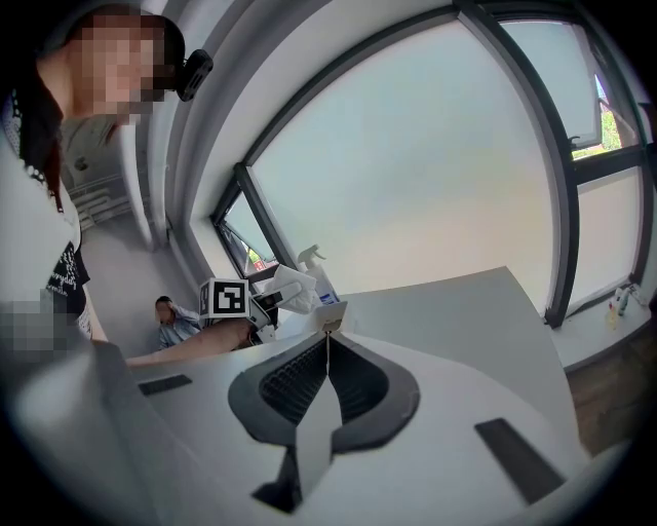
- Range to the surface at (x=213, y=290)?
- I'd estimate 20.8 cm.
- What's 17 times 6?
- 102
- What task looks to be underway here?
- Possibly wiping down a table
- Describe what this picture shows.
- A fisheye view past black gripper fingers shows a pale tabletop with a spray bottle by large frosted windows, a person at the left with a device on their head, a cube with a black-and-white marker, and another person in the background.
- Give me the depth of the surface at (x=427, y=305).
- Estimated at 35.3 cm.
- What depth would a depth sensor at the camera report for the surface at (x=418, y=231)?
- About 68.4 cm.
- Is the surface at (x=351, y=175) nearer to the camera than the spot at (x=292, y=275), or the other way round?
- The nearer one is the spot at (x=292, y=275).
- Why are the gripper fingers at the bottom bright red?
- They aren't red, they're black.
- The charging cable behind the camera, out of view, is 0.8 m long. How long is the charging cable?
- 0.8 m
